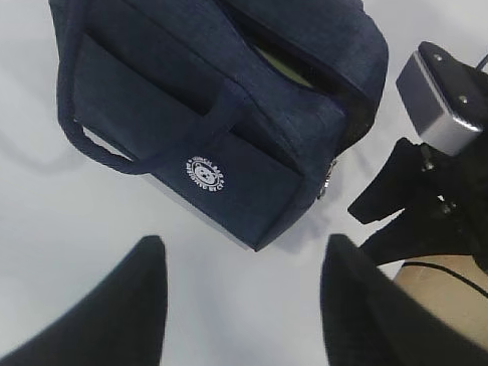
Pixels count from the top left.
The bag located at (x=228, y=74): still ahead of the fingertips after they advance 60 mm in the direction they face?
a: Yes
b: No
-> a
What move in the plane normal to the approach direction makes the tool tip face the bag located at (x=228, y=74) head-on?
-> 8 mm to the left, then 16 mm up.
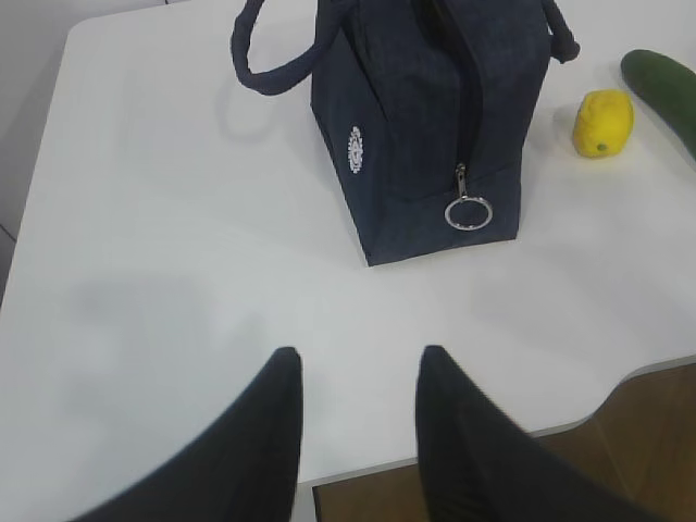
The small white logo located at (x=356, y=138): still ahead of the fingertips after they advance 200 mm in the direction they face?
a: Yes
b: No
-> a
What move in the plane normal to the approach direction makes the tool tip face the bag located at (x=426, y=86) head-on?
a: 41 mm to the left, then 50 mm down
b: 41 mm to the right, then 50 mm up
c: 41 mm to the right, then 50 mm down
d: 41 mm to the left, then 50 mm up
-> b
